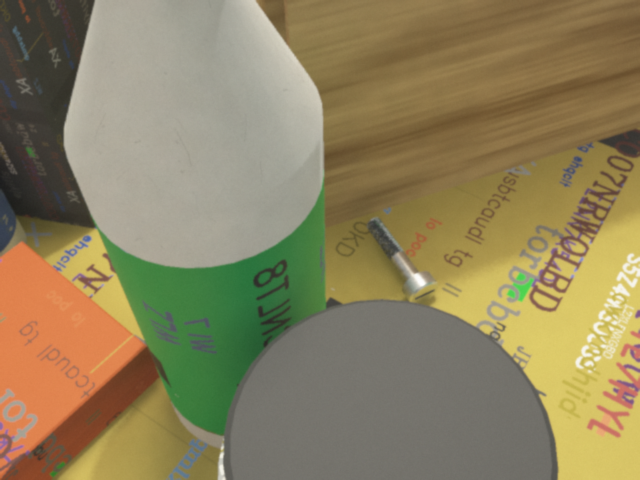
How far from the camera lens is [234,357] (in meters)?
0.220

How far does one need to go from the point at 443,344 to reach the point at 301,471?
50 millimetres

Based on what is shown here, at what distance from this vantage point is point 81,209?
1.120 feet

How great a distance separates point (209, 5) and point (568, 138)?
0.274 metres

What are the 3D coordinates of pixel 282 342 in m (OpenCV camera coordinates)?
(-0.010, 0.027, 0.188)

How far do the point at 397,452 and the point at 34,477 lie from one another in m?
0.164

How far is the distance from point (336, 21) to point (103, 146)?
12.5 centimetres

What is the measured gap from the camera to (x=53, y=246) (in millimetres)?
347

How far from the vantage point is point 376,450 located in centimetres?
17.0

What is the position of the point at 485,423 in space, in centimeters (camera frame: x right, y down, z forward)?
(4.1, 4.5, 17.4)

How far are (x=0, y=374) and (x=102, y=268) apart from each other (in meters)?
0.078

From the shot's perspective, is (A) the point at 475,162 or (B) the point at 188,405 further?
(A) the point at 475,162

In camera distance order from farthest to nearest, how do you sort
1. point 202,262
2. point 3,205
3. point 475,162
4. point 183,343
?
point 475,162, point 3,205, point 183,343, point 202,262

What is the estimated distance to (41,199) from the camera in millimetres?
342

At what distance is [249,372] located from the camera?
7.25 inches

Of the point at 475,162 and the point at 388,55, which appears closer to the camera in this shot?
the point at 388,55

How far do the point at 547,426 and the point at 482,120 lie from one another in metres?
0.192

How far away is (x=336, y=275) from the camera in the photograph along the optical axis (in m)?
0.334

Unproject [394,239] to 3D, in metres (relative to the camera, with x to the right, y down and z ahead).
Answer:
(0.035, 0.000, 0.334)

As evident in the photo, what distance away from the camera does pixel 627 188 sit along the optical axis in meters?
0.365

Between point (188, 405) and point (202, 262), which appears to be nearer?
point (202, 262)

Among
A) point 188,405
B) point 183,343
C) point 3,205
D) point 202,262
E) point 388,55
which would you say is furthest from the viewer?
point 3,205

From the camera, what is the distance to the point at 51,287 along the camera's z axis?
0.298 m
